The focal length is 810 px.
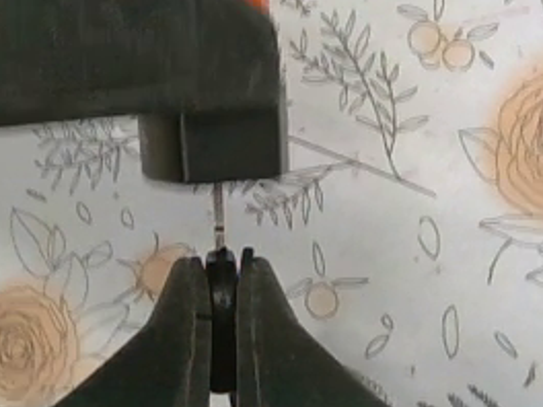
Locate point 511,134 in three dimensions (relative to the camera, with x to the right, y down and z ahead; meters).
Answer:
(0.062, -0.018, 0.211)

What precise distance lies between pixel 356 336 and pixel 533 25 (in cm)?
9.4

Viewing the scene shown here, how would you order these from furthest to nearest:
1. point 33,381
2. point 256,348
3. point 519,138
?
point 33,381 → point 519,138 → point 256,348

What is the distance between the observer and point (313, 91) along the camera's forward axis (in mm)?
230

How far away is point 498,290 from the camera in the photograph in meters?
0.207

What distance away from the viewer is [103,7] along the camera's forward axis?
4.07 inches

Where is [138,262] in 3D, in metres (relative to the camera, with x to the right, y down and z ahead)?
(-0.040, 0.017, 0.240)

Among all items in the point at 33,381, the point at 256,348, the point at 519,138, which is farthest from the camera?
the point at 33,381

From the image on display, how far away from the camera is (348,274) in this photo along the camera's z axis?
220mm

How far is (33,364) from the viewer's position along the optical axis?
247 mm

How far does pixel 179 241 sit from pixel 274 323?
13.0cm

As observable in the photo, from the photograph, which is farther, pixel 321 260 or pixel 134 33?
pixel 321 260

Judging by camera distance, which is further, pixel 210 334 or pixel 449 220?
pixel 449 220

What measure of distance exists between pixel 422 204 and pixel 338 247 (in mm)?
25

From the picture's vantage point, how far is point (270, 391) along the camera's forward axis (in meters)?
0.086

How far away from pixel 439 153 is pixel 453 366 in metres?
0.055

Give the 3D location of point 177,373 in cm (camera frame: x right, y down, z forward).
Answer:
(-1.1, 1.9, 9.1)

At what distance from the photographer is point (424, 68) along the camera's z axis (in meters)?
0.220

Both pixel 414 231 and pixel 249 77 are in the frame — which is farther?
pixel 414 231

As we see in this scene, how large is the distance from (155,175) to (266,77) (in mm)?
24

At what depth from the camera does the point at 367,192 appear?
22.1 centimetres

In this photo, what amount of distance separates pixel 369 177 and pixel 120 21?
12.7 centimetres

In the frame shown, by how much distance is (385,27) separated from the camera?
0.225 meters
